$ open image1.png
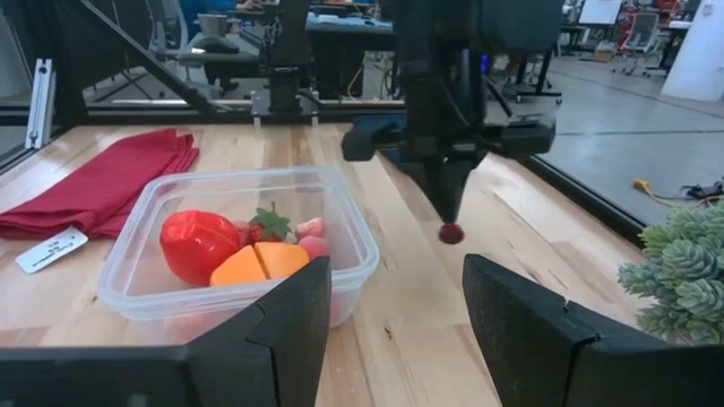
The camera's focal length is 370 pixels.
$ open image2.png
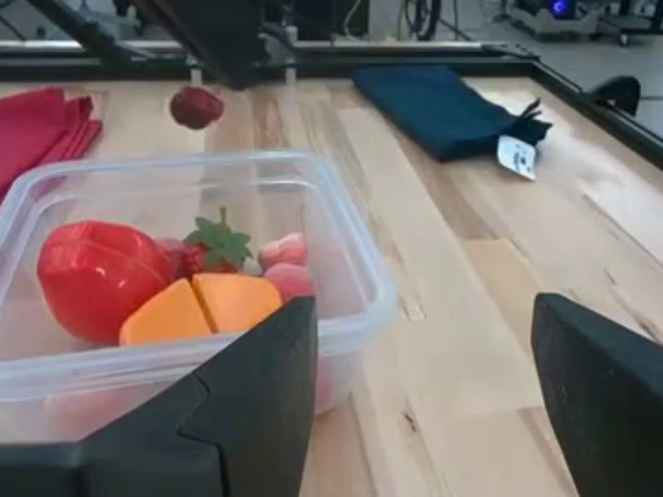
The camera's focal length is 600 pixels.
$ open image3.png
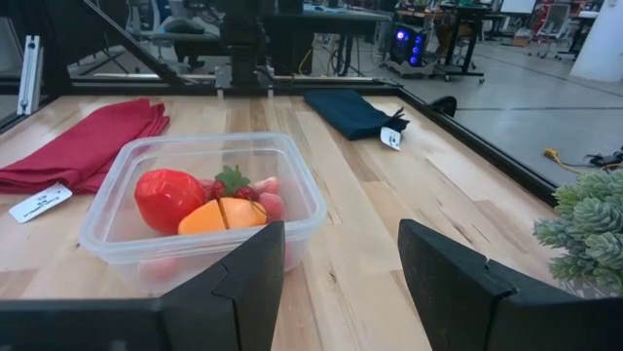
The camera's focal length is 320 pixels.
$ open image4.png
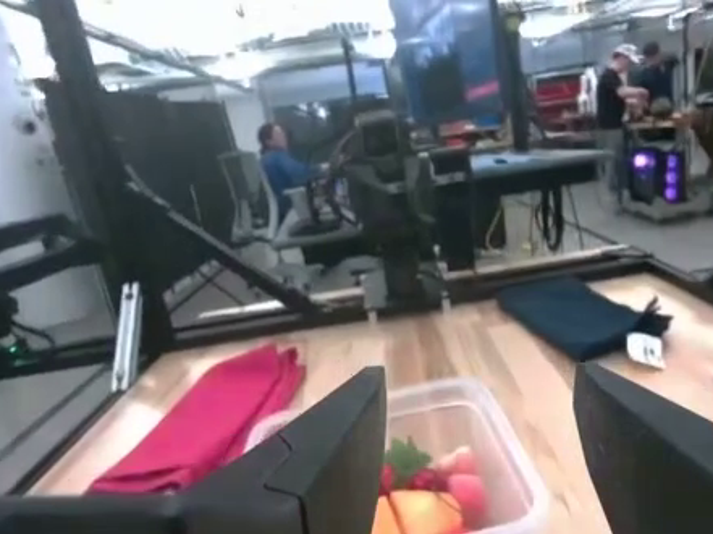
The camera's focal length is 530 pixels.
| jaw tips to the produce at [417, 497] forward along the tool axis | 16.0 cm. |
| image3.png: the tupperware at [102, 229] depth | 21.3 cm. |
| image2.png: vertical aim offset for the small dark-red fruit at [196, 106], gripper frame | 0.5 cm up. |
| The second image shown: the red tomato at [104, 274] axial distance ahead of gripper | 16.0 cm. |
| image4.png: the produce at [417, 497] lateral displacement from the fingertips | 2.0 cm to the left. |
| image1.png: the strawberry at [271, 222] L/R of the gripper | Left. |
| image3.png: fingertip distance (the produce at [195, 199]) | 21.8 cm. |
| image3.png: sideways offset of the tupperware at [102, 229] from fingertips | 15.4 cm to the left. |
